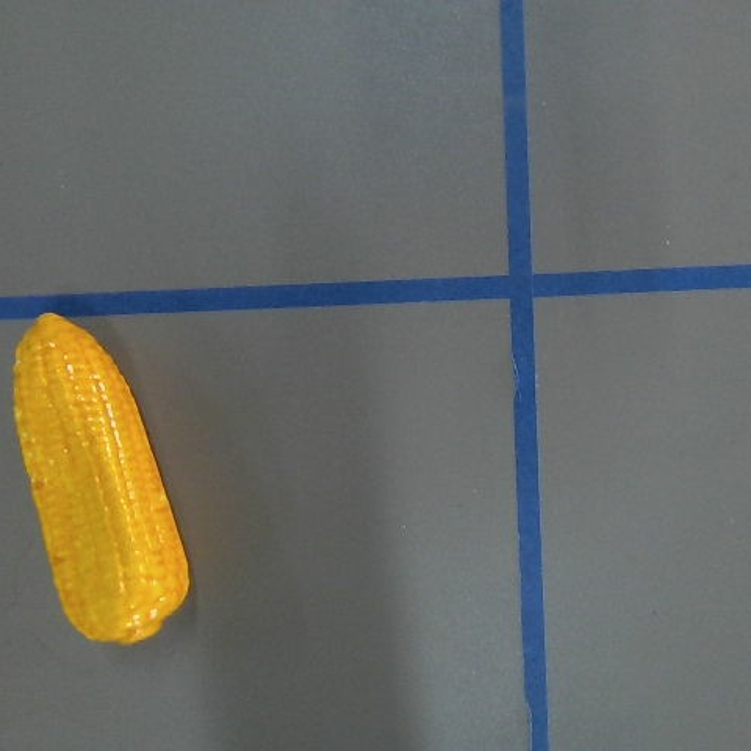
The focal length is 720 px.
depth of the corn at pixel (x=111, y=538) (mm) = 280
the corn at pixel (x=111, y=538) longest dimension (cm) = 14
